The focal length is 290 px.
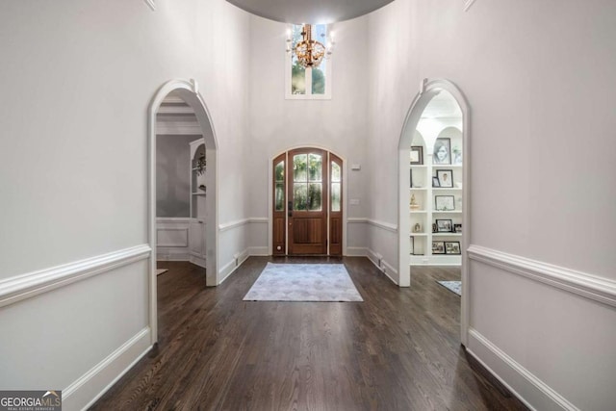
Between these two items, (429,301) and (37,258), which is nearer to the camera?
(37,258)

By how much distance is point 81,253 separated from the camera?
1692mm

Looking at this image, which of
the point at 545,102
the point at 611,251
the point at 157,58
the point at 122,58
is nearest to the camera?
the point at 611,251

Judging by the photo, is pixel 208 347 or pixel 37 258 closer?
pixel 37 258

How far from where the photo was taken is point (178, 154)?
19.6 feet

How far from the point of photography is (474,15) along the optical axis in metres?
2.30

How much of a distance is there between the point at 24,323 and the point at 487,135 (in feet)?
9.85

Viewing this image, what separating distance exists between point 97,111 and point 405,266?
3.84 m

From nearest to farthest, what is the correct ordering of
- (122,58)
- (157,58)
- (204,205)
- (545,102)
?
(545,102) < (122,58) < (157,58) < (204,205)

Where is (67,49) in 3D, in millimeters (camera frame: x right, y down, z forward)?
(-1317, -855, 1585)

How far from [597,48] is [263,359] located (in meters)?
2.70

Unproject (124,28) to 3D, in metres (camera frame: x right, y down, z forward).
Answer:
(-1.31, -1.26, 2.06)

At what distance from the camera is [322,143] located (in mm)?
6426

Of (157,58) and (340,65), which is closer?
(157,58)

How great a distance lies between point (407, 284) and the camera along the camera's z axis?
13.5 feet

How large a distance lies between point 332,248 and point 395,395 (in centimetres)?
463

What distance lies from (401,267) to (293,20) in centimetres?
332

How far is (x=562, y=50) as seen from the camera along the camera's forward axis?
1.52 meters

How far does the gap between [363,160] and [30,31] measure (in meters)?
5.66

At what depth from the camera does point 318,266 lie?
542 centimetres

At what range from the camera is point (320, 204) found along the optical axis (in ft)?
21.2

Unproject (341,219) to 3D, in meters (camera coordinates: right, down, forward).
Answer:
(0.74, 0.32, 6.44)

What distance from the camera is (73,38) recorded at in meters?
1.62
